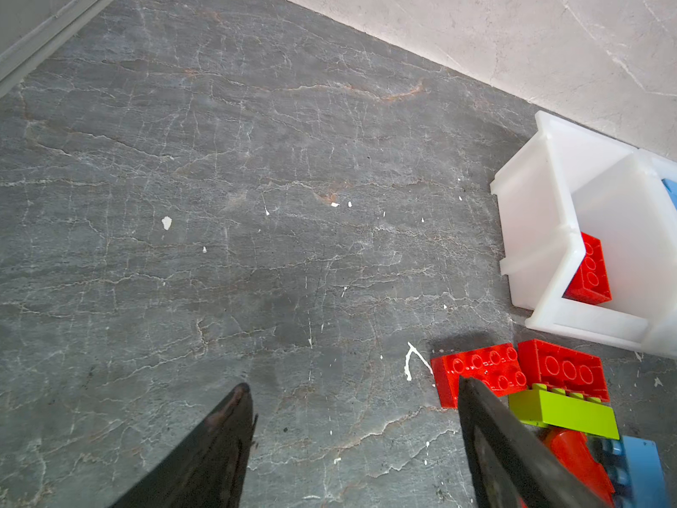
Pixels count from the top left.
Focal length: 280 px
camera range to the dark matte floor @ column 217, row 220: 0.229 m
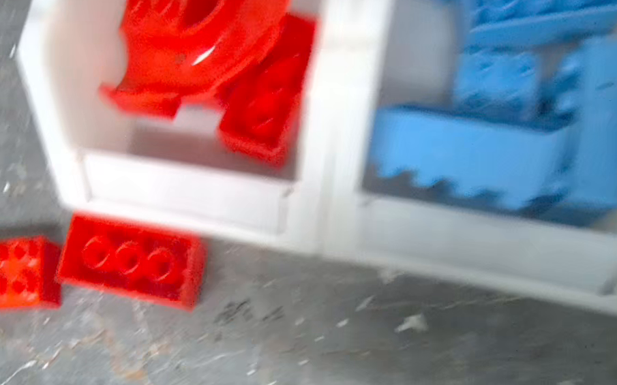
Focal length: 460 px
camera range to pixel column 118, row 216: 0.201 m
